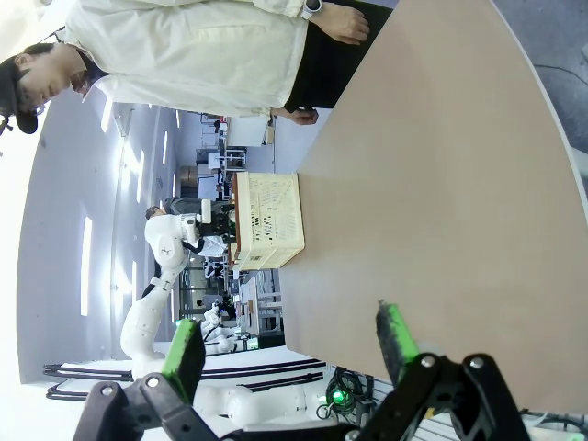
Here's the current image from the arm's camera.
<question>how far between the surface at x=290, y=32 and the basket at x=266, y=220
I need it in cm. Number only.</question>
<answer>55</answer>
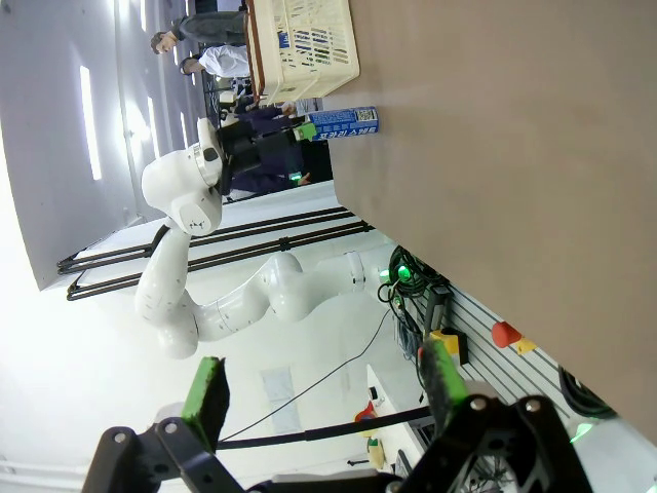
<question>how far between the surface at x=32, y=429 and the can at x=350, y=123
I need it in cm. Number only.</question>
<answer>305</answer>
